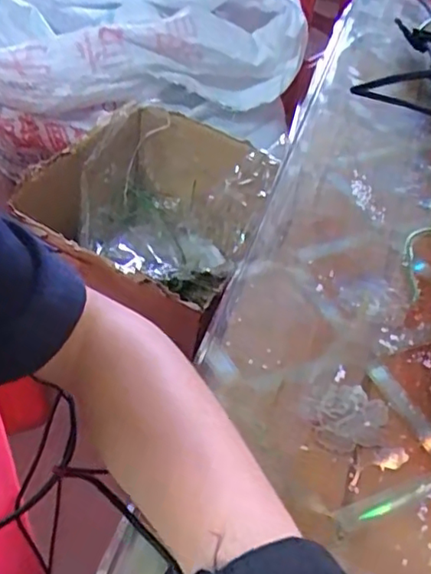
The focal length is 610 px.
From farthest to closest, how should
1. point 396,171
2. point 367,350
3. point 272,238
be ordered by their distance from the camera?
point 396,171 → point 272,238 → point 367,350

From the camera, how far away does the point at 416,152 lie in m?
0.503

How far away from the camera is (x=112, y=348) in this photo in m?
0.292

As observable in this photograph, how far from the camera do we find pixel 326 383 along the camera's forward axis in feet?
1.136

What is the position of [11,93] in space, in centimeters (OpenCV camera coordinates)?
(-33.4, -31.7, 98.0)

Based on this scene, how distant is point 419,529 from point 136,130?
28.42 inches

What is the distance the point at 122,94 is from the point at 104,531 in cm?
69.1

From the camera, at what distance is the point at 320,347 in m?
0.358

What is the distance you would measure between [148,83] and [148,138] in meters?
0.172

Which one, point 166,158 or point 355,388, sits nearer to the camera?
point 355,388

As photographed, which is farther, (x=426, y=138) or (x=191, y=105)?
(x=191, y=105)

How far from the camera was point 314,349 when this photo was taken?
14.05 inches

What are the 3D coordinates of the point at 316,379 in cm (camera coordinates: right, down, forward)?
(5.7, 5.2, 34.7)

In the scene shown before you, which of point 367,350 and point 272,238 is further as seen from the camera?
point 272,238

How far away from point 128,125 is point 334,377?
2.088ft

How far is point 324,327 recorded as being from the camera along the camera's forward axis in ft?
1.211

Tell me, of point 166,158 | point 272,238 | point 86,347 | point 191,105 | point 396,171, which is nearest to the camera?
point 86,347

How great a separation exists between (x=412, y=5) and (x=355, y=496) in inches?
22.69

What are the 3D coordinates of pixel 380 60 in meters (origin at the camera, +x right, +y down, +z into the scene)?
(0.176, -0.243, 0.650)

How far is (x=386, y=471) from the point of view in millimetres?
316

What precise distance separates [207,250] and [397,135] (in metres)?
0.471

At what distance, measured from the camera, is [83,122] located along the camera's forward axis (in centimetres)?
103.4

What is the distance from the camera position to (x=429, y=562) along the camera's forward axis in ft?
0.946
